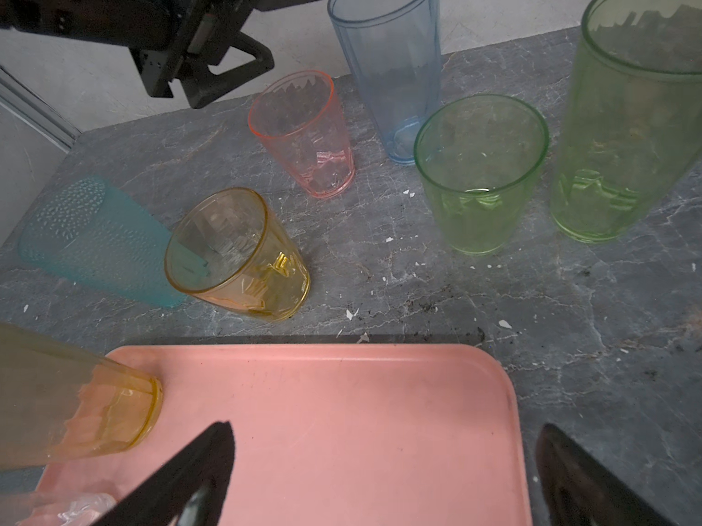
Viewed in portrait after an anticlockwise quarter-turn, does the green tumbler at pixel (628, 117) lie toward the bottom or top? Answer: Top.
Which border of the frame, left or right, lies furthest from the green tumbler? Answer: Left.
